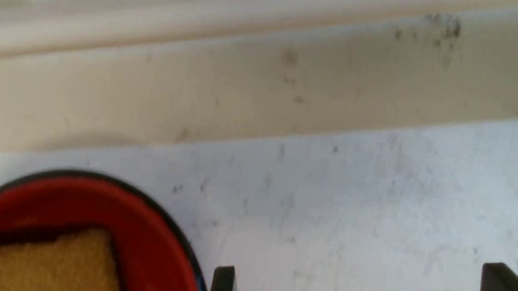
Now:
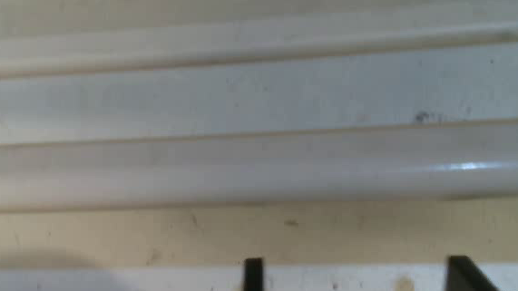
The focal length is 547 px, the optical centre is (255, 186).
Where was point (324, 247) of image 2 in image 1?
[326, 119]
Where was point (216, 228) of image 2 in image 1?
[235, 108]
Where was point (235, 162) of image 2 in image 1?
[247, 3]
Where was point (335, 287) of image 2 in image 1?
[335, 150]
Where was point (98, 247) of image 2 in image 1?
[136, 127]
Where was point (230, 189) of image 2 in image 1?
[244, 25]
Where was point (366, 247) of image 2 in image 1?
[362, 117]
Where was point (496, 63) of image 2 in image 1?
out of view
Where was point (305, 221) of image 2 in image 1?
[310, 98]
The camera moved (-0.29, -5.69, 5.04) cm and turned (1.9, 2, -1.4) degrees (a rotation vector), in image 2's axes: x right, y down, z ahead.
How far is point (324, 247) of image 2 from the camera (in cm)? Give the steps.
Same point in image 1: (326, 119)
Lens distortion: small
With the camera's turn undone = (326, 119) rotated by (-1.9, -2, 1.4) degrees = (308, 139)
Parallax in y = 139 - 247 = -108 px
Pixels from centre = 139 - 186 = -47 px
Depth = (focal length × move down - pixels from centre × move ahead) / parallax = (547 × (-5.69) - (-47) × 5.04) / (-108) = (-3112.43 - (-236.88)) / (-108) = -2875.55 / (-108) = 26.6 cm
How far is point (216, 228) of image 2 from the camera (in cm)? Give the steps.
Same point in image 1: (235, 108)
Lens distortion: small
With the camera's turn undone = (235, 108) rotated by (-1.9, -2, 1.4) degrees = (218, 126)
Parallax in y = 126 - 228 = -102 px
Pixels from centre = 126 - 186 = -60 px
Depth = (focal length × move down - pixels from centre × move ahead) / parallax = (547 × (-5.69) - (-60) × 5.04) / (-102) = (-3112.43 - (-302.4)) / (-102) = -2810.03 / (-102) = 27.5 cm
